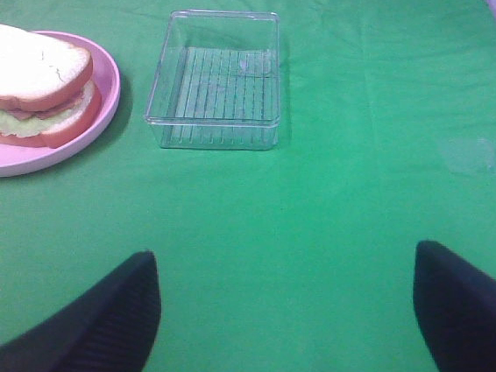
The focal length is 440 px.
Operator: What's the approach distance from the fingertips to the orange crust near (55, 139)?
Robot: 32.2 centimeters
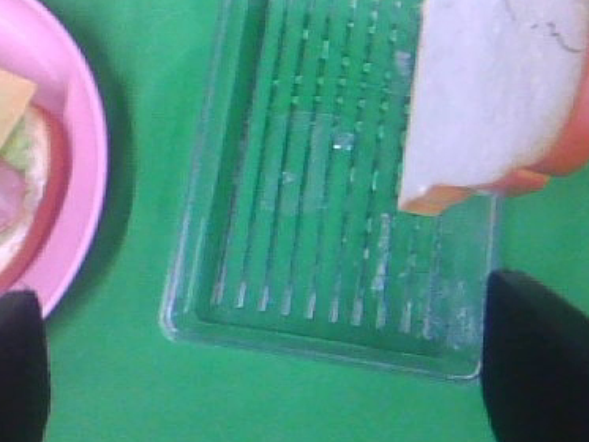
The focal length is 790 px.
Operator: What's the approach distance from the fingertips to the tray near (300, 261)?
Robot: 22.8 centimeters
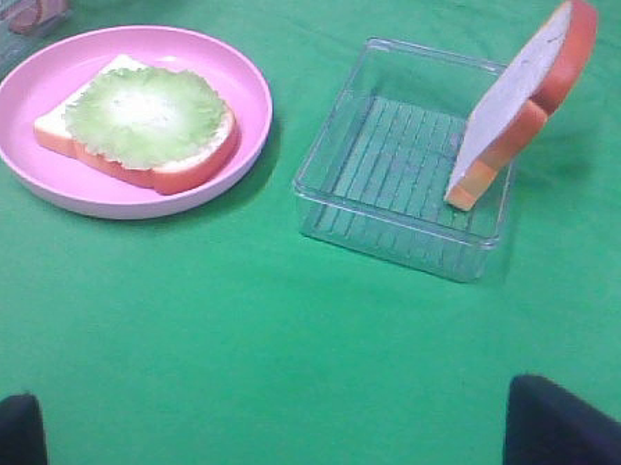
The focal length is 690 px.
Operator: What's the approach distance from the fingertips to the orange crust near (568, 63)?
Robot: 31.7 centimeters
